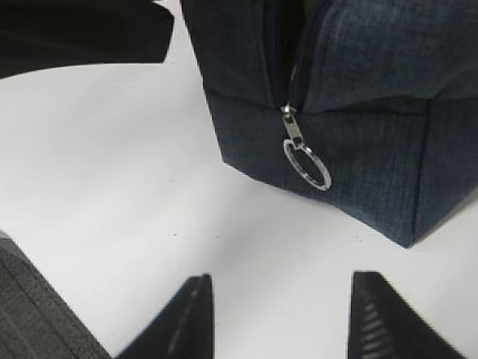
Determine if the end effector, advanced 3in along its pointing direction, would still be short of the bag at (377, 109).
Yes
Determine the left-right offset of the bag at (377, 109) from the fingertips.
41mm to the right
